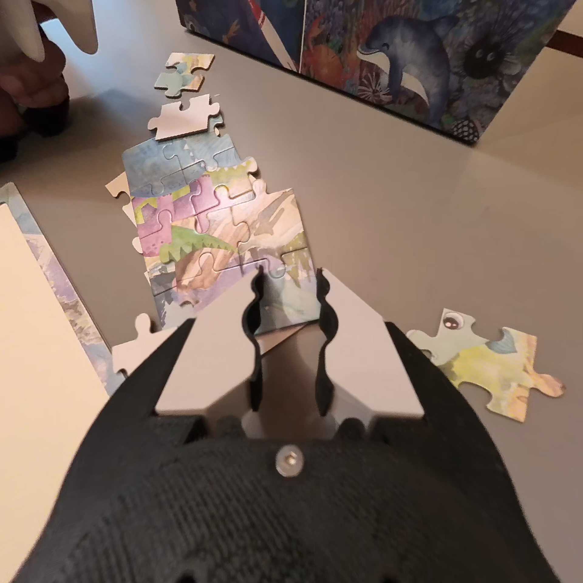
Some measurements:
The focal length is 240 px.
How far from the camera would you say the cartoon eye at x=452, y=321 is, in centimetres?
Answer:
The cartoon eye at x=452, y=321 sits about 13.9 cm away.
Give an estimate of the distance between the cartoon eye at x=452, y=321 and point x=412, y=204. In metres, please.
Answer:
approx 0.079 m
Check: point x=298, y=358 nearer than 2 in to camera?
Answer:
no
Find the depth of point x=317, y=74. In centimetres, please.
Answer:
Looks like 19.9 cm.
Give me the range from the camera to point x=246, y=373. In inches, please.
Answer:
2.8 in.
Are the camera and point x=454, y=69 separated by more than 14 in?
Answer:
no
